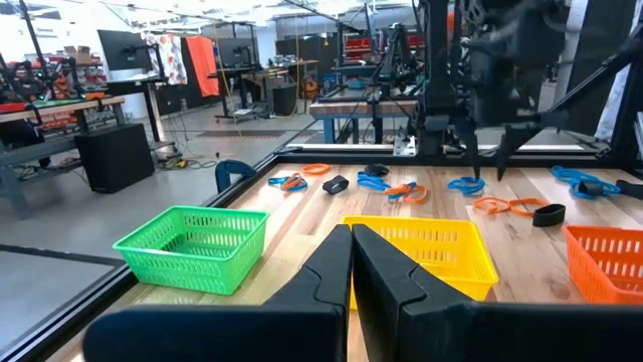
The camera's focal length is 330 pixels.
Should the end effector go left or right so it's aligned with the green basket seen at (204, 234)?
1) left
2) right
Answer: 1
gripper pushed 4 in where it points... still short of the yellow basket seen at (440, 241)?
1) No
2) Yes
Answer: 2
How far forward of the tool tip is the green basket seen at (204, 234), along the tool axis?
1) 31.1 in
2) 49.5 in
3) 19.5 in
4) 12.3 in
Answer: 4
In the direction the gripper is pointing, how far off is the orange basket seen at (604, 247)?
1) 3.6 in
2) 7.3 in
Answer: 2
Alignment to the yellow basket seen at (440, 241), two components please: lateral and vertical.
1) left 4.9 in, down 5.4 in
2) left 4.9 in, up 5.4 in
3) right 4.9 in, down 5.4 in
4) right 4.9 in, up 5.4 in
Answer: 3
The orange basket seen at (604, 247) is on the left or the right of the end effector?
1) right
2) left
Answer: 1
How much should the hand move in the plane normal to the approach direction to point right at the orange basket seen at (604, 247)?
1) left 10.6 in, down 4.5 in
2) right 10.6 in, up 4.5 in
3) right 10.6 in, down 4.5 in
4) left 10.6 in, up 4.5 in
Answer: 3
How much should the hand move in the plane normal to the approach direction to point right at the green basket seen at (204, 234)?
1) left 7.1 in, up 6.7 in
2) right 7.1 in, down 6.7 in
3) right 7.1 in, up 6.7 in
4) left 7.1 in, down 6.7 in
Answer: 4
